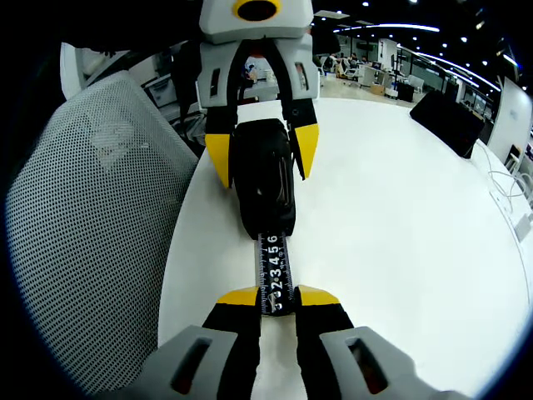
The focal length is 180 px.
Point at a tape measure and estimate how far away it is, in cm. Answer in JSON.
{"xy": [276, 287], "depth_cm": 11.4}
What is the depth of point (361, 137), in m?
0.272
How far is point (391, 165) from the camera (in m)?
0.217
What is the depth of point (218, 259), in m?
0.147
